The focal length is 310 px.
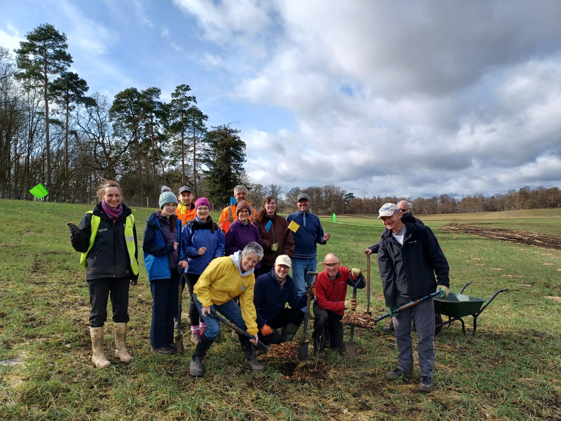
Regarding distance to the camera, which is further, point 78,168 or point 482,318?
point 78,168

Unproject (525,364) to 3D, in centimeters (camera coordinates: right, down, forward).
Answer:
(319, 200, 400)

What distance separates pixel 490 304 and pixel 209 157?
1190 inches

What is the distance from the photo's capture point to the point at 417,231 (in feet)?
11.7

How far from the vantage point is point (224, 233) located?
510 cm

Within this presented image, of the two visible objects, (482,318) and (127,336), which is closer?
(127,336)

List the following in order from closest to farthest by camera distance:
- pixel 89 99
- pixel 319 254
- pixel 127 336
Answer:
pixel 127 336
pixel 319 254
pixel 89 99

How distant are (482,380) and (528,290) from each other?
6.17 m

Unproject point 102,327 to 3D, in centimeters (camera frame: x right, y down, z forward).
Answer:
(-207, 137, 358)

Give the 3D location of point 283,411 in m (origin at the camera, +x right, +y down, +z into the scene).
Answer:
(0.03, 1.89, 2.89)

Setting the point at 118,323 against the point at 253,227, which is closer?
the point at 118,323

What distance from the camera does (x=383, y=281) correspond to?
12.9ft

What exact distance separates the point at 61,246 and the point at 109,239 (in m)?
8.69

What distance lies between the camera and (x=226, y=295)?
371 centimetres

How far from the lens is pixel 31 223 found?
13453 mm

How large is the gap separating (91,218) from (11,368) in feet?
5.63

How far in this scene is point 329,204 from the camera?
7081 centimetres

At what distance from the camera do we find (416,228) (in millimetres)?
3541

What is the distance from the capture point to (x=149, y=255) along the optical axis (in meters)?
3.91

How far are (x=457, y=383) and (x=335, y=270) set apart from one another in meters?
1.85

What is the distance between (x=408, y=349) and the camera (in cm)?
365

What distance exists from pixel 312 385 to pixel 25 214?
1731cm

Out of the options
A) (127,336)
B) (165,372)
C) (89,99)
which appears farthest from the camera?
(89,99)
